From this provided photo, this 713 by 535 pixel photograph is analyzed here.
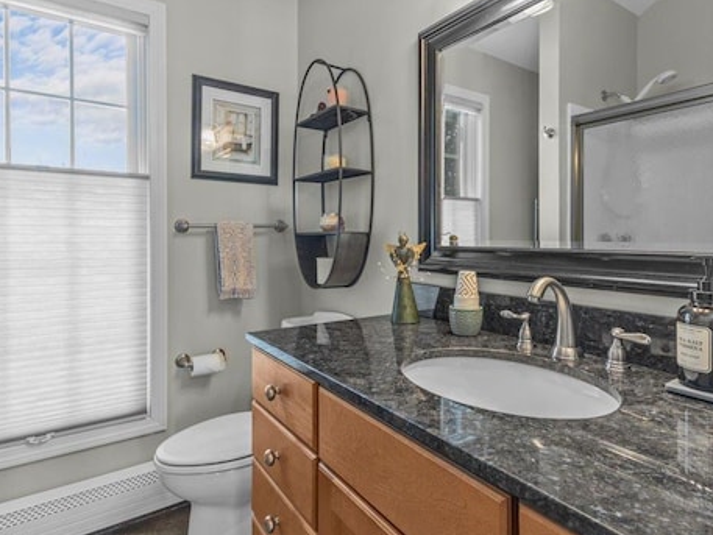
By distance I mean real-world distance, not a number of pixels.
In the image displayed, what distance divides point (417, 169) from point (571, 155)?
1.99 ft

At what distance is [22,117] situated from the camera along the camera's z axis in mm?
1831

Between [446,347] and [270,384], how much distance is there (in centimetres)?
46

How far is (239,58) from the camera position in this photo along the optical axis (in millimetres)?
2221

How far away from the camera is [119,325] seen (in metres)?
2.02

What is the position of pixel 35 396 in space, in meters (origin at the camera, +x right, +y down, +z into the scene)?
(-1.26, 0.50, 1.87)

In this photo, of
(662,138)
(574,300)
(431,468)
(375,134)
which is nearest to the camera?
(431,468)

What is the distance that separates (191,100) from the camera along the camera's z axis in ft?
6.87

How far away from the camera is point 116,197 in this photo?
1991mm

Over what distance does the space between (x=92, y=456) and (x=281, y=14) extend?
224 cm

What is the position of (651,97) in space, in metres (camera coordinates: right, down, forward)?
(0.63, -0.36, 0.94)

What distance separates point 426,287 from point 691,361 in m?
0.84

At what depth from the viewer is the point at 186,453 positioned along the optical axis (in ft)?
5.41

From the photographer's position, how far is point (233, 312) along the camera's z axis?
2.26 meters

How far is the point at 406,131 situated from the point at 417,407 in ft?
3.87

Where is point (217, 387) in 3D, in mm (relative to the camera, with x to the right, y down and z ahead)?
(-659, 568, 2247)

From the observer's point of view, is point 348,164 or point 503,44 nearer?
point 503,44

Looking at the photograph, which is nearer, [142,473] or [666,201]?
[666,201]

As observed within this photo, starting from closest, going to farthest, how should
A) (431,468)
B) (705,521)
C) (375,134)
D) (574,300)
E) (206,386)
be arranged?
1. (705,521)
2. (431,468)
3. (574,300)
4. (375,134)
5. (206,386)

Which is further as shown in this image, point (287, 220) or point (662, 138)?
point (287, 220)

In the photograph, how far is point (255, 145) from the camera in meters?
2.29

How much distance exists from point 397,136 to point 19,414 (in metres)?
1.80

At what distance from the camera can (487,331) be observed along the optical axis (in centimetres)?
132
